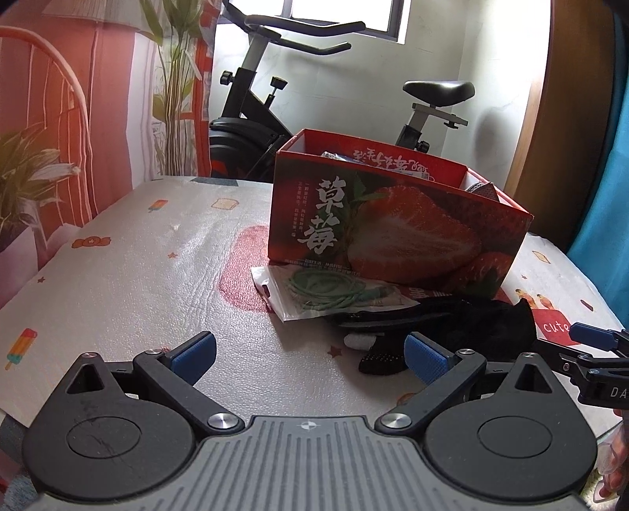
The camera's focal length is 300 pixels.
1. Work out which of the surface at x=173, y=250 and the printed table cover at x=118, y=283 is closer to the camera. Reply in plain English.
I'd say the printed table cover at x=118, y=283.
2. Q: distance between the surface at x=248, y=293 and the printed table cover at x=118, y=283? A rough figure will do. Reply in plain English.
They're about 148 mm apart.
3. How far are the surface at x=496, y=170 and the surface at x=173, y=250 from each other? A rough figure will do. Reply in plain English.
It comes to 889 mm.
